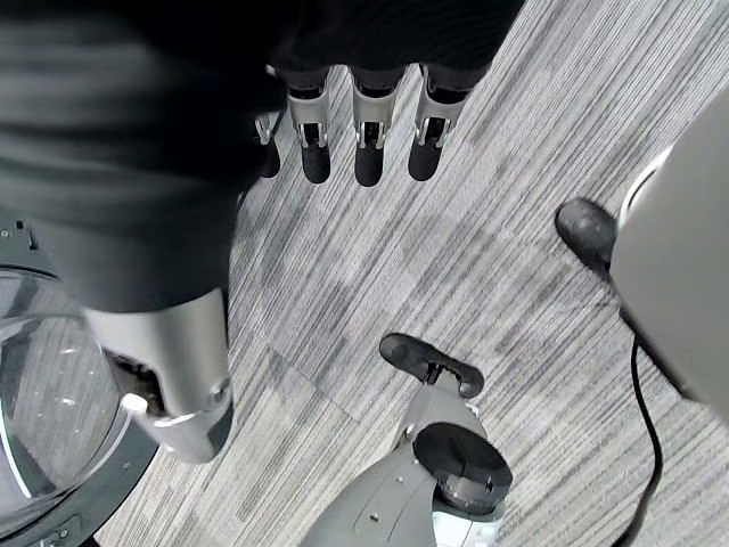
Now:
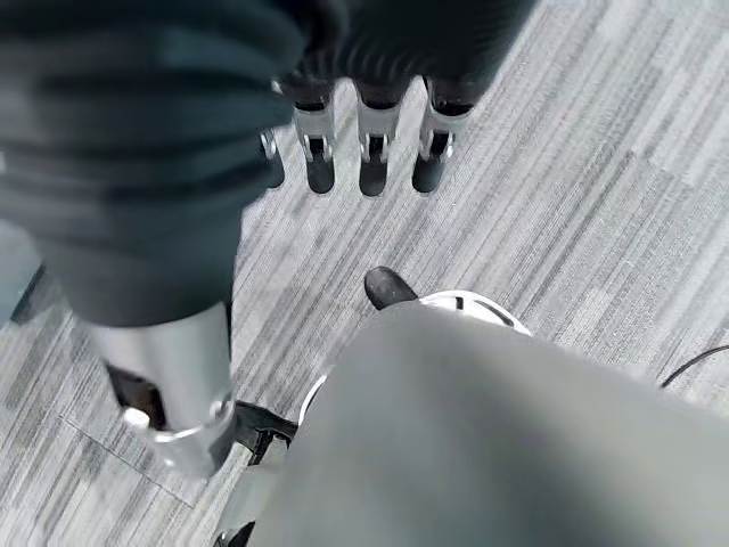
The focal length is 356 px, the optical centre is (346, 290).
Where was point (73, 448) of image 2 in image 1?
[262, 359]
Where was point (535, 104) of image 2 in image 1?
out of view
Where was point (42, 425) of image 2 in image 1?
[238, 338]
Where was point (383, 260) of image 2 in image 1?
[583, 190]
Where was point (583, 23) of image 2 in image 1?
out of view
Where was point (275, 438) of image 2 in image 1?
[444, 371]
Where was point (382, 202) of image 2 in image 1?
[586, 120]
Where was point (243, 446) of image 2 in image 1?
[408, 374]
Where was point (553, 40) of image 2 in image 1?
out of view
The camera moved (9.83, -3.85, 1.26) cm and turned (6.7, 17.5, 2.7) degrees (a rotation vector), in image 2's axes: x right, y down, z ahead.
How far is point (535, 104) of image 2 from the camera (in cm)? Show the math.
Same point in image 1: out of view, so can't triangulate
Depth by eye ≈ 57.1 cm
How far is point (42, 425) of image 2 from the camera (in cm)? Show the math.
Same point in image 1: (238, 338)
Lens distortion: small
Without the rotation = (238, 338) rotated by (-6.7, -17.5, -2.7) degrees = (101, 402)
Disparity in x = 101 - 42 = 59 px
Pixels from centre = 101 - 346 = -245 px
Depth = (focal length * move right - pixels from centre * move ahead) / disparity = (356 * 9.83 - (-245) * 1.26) / 59 = (3499.48 - (-308.7)) / 59 = 3808.18 / 59 = 64.5 cm
